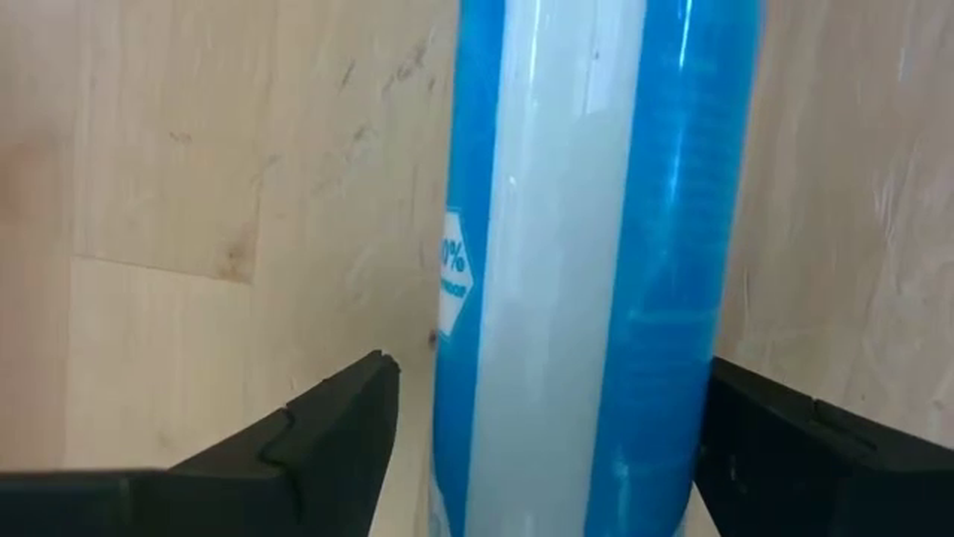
> Please report the left/right offset of the blue tube from the gripper. Measure in centimetres.
0.6 centimetres right
> Looking at the wrist feed, should the fingers be moved up or down to point at the blue tube?
up
